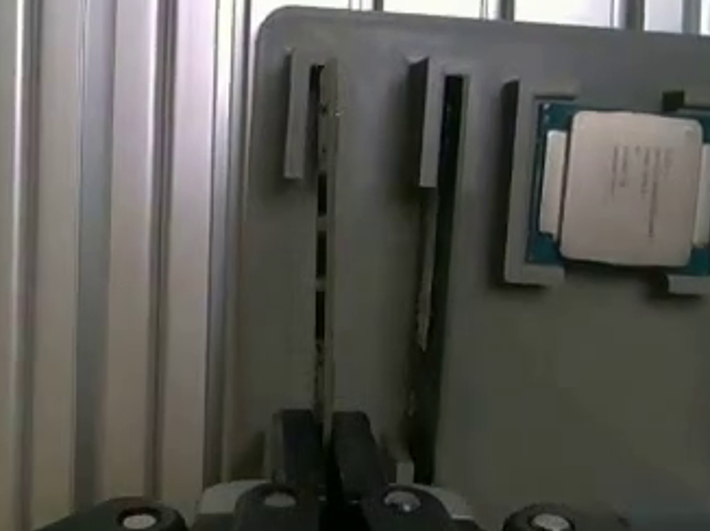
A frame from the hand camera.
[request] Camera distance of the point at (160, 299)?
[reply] 25.7 cm
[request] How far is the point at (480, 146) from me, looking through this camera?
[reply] 25.4 cm
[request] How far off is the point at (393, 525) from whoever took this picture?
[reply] 10.9 cm
